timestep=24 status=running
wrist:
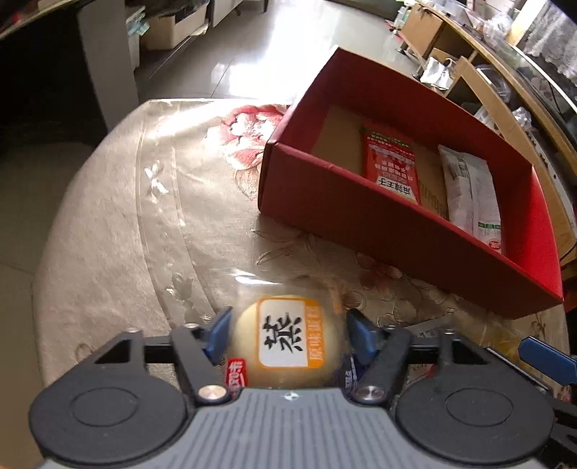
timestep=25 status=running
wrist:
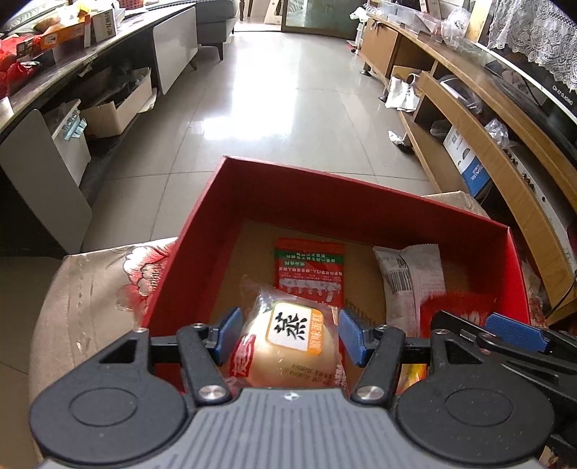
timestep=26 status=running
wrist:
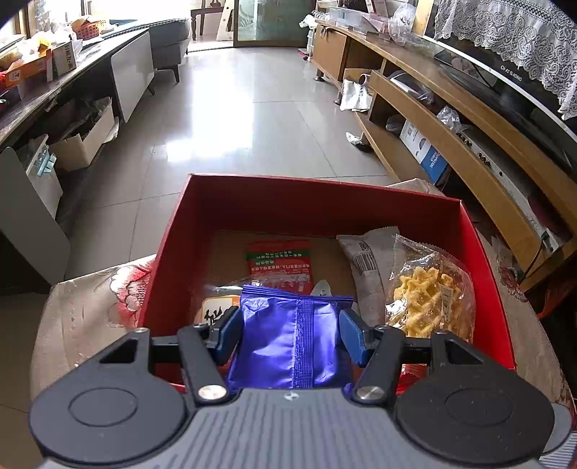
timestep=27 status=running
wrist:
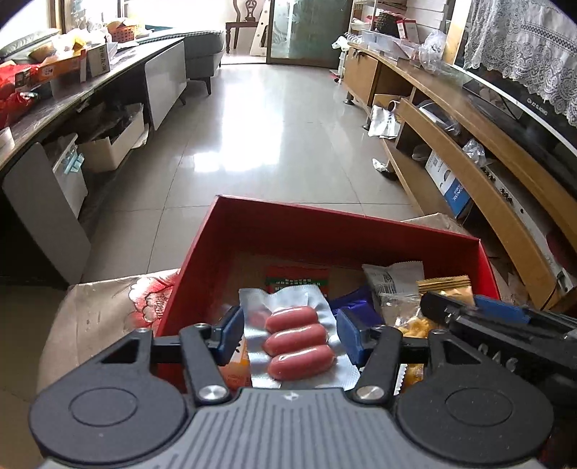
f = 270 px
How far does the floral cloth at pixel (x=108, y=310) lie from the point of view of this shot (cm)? 22.3 cm.
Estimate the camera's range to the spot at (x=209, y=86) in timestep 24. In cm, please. 65.2 cm.
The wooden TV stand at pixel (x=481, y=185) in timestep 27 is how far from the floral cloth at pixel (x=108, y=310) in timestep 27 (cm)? 61.7 cm.
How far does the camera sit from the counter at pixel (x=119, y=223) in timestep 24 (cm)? 16.7 cm.
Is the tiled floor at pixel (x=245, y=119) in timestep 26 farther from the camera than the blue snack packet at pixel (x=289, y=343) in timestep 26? Yes.
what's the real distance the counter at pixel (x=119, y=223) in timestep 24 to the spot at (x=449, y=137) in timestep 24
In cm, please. 33.2 cm.
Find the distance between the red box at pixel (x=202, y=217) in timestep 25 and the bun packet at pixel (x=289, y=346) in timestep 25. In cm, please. 11.5 cm.
